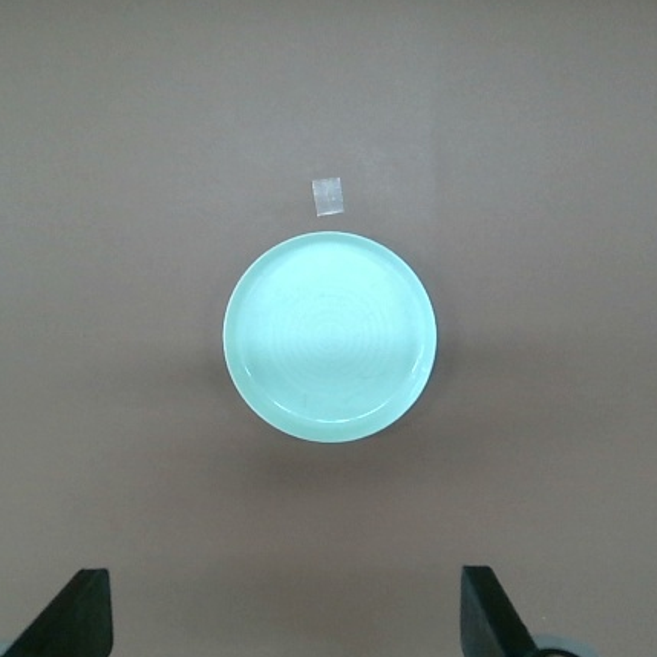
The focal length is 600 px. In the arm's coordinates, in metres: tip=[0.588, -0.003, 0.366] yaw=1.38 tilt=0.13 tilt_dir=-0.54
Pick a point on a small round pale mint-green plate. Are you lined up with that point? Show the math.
Small round pale mint-green plate: at (330, 330)
Going straight down, the gripper lands at: (329, 339)
Gap right in the image: about 0.000 m
Gap up in the image: about 0.009 m
Image right, in the arm's axes = (cos(yaw), sin(yaw)) = (cos(1.38), sin(1.38)) = (0.190, 0.982)
Image up, in the arm's axes = (-sin(yaw), cos(yaw)) = (-0.982, 0.190)
Move = gap right * image right + gap up * image up = 0.000 * (0.190, 0.982) + 0.009 * (-0.982, 0.190) = (-0.009, 0.002) m
Target = tip + move = (0.588, -0.003) + (-0.009, 0.002) = (0.579, -0.001) m
Length of the move = sqrt((-0.009)^2 + 0.002^2) = 0.009 m
Lined up (within 0.02 m)? 0.009 < 0.02, so yes
